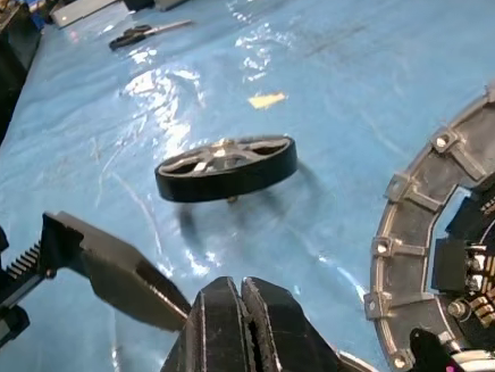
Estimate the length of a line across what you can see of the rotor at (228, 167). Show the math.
Real size ~ 8.1 cm
Opposite edges: (156, 184), (297, 152)
Size in the image = sqrt((297 - 156)**2 + (184 - 152)**2) = 145 px
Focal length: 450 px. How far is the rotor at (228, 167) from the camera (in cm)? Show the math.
Depth = focal length * real size / size in the image = 450 * 8.1 / 145 = 25.1 cm
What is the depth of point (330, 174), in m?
0.255
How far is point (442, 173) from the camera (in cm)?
11.9
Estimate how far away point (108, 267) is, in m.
0.154
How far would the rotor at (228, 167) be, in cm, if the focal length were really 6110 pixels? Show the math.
Depth = focal length * real size / size in the image = 6110 * 8.1 / 145 = 341.3 cm
